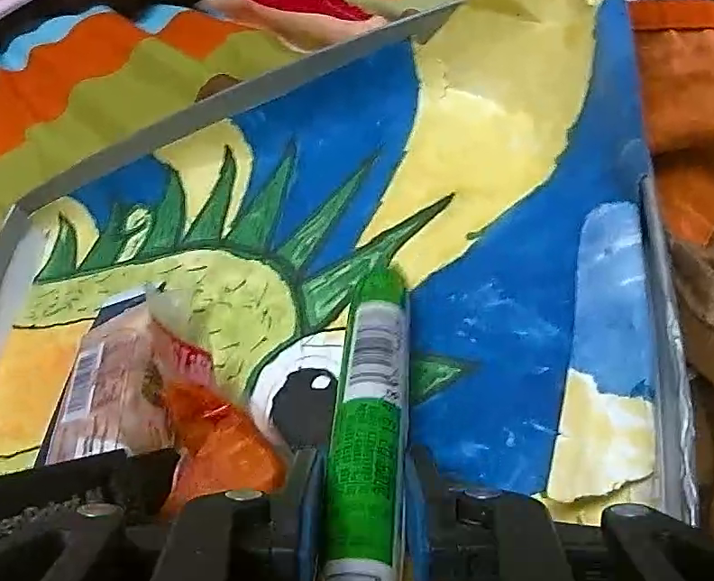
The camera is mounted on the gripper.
> Pixel (298, 352) — depth?
[a] 36 in
[b] 9 in
[c] 18 in
[d] 71 in
b
> Pixel (688, 384) closer than 3 in to the lens?
[a] Yes
[b] No
b
> How distant is pixel (688, 384) from pixel (237, 503)?
[a] 3 in
[b] 2 in
a
> For pixel (319, 383) and pixel (395, 419), how much farther from the camera is the first?
[a] 4 in
[b] 3 in
b
> Can you tell how far pixel (237, 503) is from the camera?
[a] 3 in
[b] 8 in
[c] 4 in
[d] 5 in
c
> Tell me the distance from the camera to pixel (529, 578).
[a] 3 in
[b] 6 in
[c] 22 in
[d] 11 in
a
